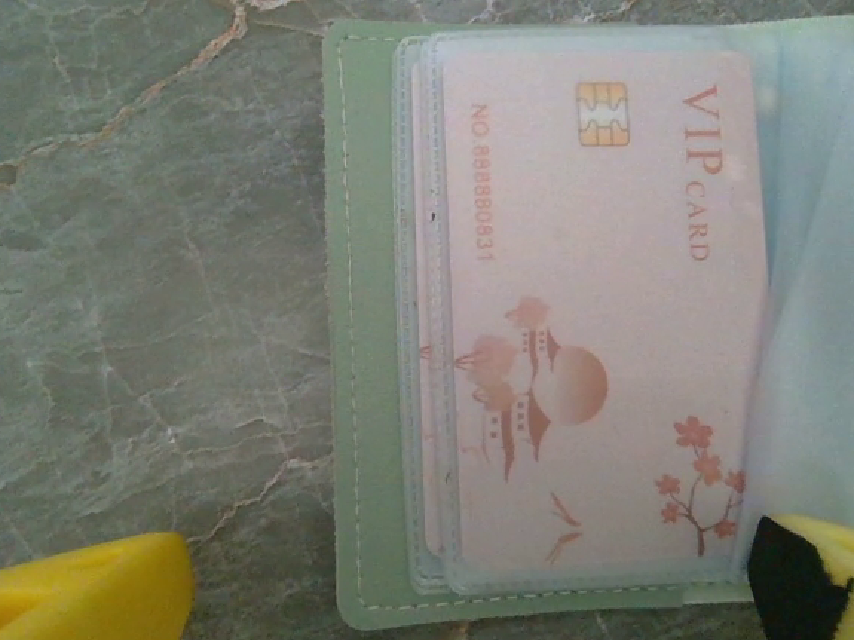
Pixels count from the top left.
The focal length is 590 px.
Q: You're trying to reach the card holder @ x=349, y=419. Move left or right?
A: Left
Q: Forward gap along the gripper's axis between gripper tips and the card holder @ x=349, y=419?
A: ~17 millimeters
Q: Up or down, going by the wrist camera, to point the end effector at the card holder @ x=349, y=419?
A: Up
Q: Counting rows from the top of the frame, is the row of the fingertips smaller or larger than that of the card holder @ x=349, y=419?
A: Larger
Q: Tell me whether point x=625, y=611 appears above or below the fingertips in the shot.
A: Below
